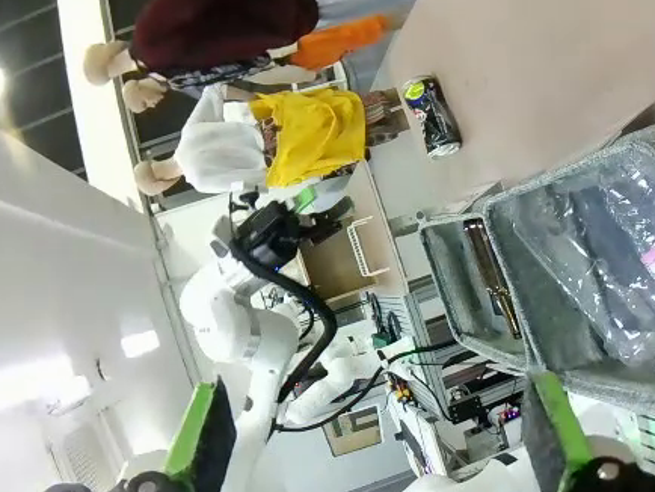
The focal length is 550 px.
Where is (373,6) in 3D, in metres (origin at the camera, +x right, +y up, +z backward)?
(0.177, 0.971, -2.064)

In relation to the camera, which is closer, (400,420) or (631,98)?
(631,98)

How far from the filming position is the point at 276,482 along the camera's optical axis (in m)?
5.469

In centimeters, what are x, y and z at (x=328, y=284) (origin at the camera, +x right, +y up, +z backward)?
(0.3, -19.4, -274.3)

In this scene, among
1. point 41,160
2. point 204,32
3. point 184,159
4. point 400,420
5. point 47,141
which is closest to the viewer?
point 204,32

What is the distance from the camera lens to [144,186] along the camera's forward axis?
2457 mm

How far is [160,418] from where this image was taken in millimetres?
4055

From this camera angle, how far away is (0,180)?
277.4 centimetres

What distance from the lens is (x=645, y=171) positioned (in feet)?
1.194

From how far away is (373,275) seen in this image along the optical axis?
2563 mm

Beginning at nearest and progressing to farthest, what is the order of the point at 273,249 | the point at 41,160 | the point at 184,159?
the point at 273,249
the point at 184,159
the point at 41,160

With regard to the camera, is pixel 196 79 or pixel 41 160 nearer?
pixel 196 79

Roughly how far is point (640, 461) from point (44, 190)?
3.671 meters

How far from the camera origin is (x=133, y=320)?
4.368 metres

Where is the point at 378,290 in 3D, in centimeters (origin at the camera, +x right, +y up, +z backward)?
(24.7, -21.9, -266.5)

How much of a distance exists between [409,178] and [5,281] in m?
2.121

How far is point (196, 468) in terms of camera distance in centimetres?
10.8

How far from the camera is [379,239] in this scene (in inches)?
92.40

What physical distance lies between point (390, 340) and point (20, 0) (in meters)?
5.754

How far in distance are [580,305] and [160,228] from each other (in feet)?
18.996

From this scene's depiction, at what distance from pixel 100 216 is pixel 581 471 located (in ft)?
15.610

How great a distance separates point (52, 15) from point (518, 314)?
6448 millimetres

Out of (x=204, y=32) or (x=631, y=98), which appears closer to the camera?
(x=631, y=98)
